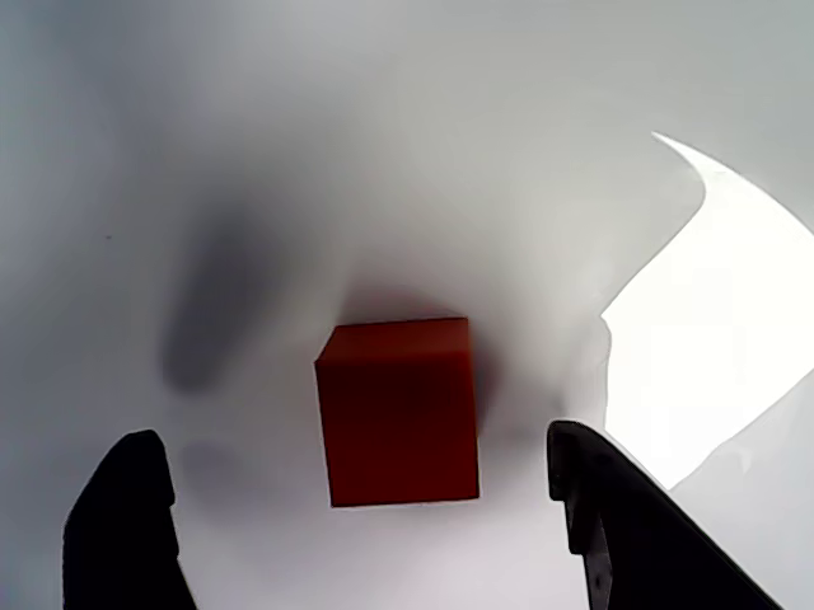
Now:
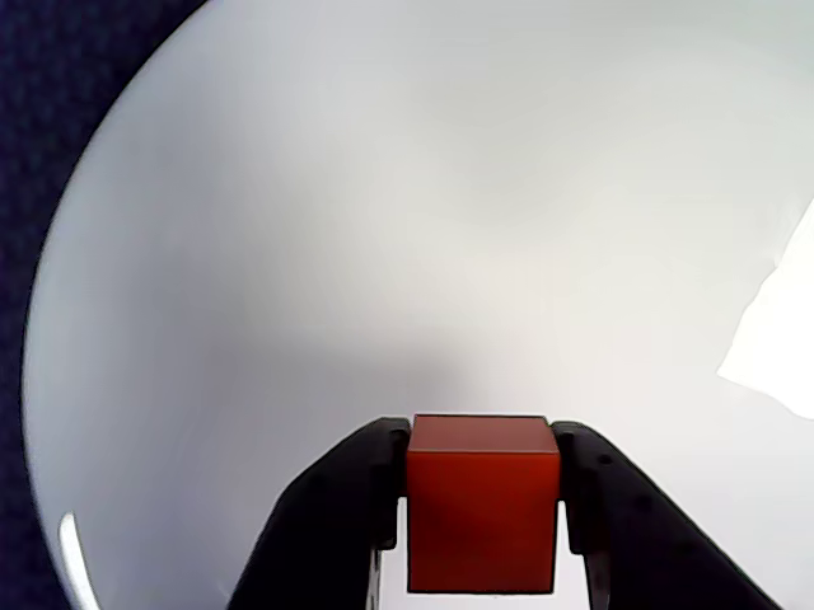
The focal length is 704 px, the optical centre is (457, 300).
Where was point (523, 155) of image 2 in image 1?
[518, 214]
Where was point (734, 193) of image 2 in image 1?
[763, 359]
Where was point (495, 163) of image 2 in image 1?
[474, 210]
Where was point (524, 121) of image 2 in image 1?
[539, 166]
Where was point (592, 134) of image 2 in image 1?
[623, 219]
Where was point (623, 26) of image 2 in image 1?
[723, 87]
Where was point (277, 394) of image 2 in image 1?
[88, 409]
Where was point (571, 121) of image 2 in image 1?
[603, 191]
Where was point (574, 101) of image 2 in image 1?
[618, 163]
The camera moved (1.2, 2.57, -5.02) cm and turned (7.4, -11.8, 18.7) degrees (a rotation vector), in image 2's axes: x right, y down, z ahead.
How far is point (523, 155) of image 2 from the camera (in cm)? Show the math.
Match in image 1: (518, 214)
Lens distortion: small
With the camera's turn undone = (518, 214) rotated by (-7.4, 11.8, -18.7) degrees = (648, 263)
Parallax in x = 648 - 523 = 125 px
Pixels from centre = 648 - 457 = 191 px
Depth = (focal length * move right - pixels from centre * move ahead) / parallax = (704 * 1.2 - 191 * (-5.02)) / 125 = (844.8 - (-958.82)) / 125 = 1803.62 / 125 = 14.4 cm
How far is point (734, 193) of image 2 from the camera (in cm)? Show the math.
Match in image 1: (763, 359)
Lens distortion: too large to triangulate
Depth ~ 14.2 cm
